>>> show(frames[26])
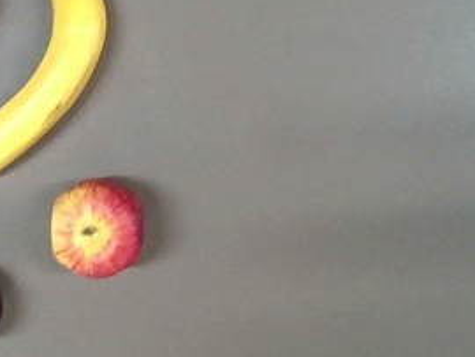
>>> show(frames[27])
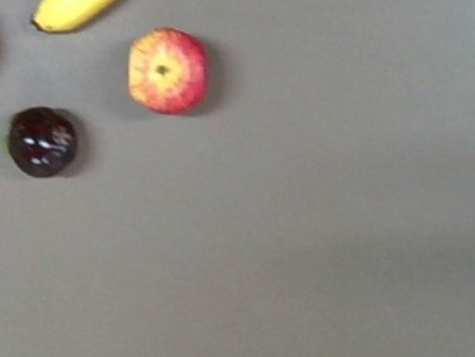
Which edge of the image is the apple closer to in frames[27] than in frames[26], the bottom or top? top
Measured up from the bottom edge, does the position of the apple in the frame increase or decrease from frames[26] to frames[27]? increase
